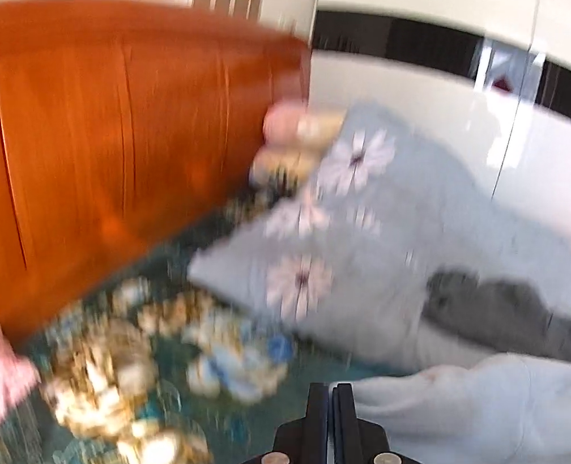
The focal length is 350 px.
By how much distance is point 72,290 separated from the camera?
0.588 meters

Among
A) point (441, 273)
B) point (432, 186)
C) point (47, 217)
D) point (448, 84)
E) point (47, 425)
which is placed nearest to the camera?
point (47, 425)

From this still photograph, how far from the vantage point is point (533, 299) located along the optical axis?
64.4 centimetres

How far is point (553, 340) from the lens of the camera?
537 millimetres

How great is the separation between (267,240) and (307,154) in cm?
30.8

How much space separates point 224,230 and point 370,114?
53.5cm

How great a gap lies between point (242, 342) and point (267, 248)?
0.206 meters

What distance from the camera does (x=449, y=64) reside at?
121.3 centimetres

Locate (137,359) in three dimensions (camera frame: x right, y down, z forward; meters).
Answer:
(-0.237, 0.189, 0.488)

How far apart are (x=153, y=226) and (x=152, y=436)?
1.691 feet

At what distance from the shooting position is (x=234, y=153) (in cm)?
100.4

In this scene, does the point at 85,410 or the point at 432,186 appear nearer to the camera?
the point at 85,410

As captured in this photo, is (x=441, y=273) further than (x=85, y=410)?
Yes

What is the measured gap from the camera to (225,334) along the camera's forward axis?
56.0cm

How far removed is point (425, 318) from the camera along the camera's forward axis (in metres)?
0.561

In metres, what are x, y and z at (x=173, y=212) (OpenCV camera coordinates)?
(-0.279, -0.055, 0.840)

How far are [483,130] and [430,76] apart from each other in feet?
1.012

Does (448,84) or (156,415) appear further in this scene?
(448,84)

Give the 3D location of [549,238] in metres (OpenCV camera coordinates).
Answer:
(0.948, -0.020, 1.009)

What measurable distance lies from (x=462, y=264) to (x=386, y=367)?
400 mm

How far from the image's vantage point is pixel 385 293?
2.021 ft

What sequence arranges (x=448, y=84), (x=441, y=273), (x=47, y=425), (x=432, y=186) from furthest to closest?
(x=448, y=84) → (x=432, y=186) → (x=441, y=273) → (x=47, y=425)

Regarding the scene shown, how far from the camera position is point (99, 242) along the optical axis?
643 mm
